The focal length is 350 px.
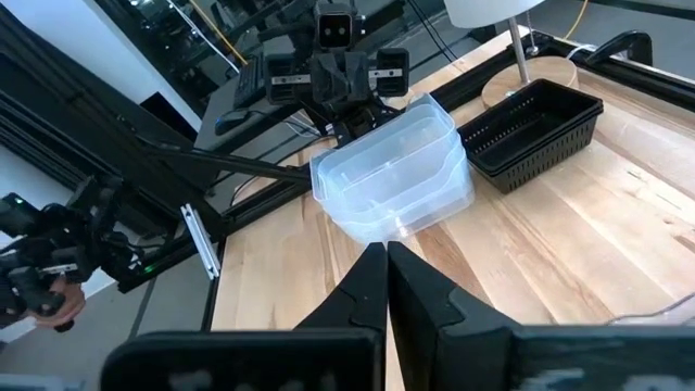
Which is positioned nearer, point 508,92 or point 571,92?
point 571,92

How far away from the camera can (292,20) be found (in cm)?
48.6

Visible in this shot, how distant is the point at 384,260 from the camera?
90mm

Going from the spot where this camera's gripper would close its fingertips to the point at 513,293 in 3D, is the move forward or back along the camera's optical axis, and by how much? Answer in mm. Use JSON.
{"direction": "forward", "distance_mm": 270}

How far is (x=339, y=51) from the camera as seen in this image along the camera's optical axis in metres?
0.469

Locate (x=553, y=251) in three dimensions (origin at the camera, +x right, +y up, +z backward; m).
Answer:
(0.223, -0.060, -0.390)

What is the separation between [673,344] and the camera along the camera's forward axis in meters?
0.035

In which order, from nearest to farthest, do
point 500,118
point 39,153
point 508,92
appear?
point 500,118
point 508,92
point 39,153

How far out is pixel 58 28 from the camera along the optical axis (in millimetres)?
2635

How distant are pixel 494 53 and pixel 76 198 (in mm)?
941

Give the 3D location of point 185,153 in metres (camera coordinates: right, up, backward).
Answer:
(-0.304, 0.080, -0.635)

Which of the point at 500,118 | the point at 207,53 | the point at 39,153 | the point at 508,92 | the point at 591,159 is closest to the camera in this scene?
the point at 591,159

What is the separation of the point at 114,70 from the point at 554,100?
3.428 m

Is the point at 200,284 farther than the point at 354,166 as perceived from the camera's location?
Yes

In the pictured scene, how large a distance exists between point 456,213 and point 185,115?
341.2 cm

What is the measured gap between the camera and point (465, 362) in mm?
50

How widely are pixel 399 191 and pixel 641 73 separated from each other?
0.386 meters

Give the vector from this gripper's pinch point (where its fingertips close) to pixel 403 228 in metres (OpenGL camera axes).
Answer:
(0.060, -0.025, -0.387)

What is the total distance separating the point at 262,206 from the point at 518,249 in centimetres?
51.0

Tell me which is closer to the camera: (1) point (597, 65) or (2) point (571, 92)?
(2) point (571, 92)

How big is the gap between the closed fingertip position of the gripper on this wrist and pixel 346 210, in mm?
355

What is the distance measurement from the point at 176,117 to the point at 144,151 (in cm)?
302.7

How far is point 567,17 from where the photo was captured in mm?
2505

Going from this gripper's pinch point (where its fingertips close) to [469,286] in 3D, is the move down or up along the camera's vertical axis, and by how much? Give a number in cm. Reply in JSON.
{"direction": "down", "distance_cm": 8.4}

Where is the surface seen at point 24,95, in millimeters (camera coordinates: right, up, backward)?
(-2070, 648, -2198)

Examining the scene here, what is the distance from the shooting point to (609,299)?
0.331 m

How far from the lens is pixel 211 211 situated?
726 millimetres
